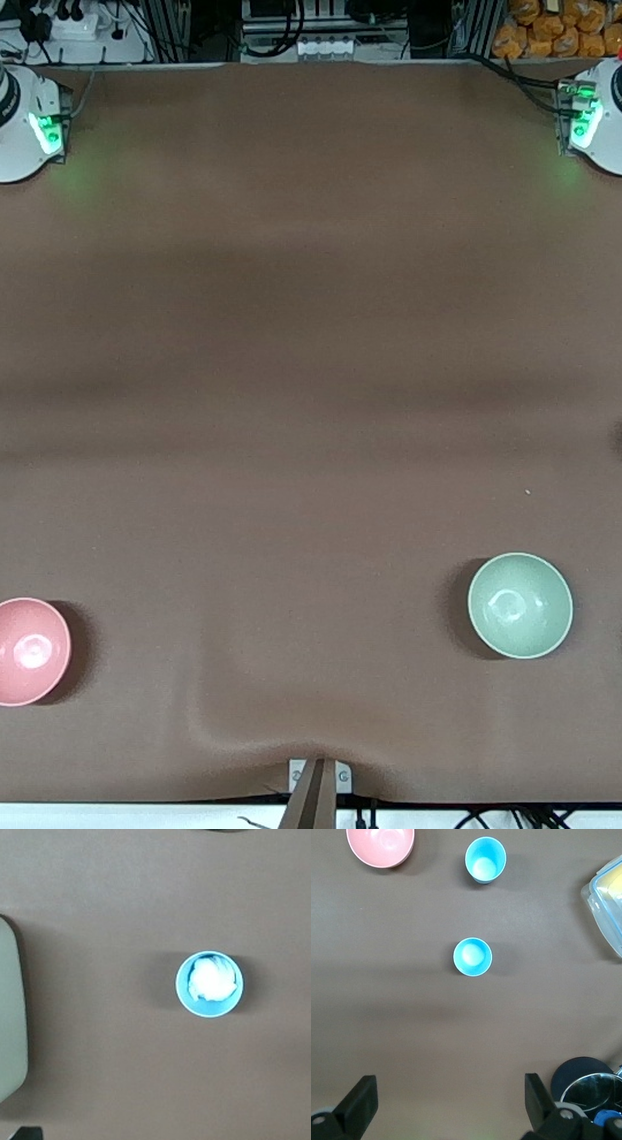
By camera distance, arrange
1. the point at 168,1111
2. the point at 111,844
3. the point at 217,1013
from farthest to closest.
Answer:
the point at 168,1111 → the point at 111,844 → the point at 217,1013

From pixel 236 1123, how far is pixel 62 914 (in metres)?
0.37

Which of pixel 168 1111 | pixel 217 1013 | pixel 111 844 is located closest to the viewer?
pixel 217 1013

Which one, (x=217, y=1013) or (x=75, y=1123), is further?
(x=75, y=1123)

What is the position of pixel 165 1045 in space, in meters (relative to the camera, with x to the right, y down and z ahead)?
(0.014, 0.082, 0.641)

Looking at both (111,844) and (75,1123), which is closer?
(111,844)

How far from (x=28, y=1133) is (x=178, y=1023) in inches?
19.29

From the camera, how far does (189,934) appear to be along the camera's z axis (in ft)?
2.01

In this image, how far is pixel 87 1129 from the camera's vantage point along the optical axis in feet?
2.22

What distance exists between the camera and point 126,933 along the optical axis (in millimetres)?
627

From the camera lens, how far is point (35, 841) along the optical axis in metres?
0.63

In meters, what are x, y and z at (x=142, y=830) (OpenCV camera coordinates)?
(-0.016, -0.197, 0.604)

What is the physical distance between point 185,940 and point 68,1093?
27.0cm

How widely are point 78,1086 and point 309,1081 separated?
1.044ft

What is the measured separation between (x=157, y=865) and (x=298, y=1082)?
1.124 feet

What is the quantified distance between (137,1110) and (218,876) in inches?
13.26

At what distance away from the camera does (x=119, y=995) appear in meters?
0.64

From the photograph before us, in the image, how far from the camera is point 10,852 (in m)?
0.64

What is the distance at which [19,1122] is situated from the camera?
693 millimetres

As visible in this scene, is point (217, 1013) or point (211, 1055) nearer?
point (217, 1013)

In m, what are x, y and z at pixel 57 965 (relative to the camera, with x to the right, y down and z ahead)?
(-0.129, -0.026, 0.649)

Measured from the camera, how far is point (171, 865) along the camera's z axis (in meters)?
0.60

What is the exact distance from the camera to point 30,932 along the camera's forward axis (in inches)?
25.51
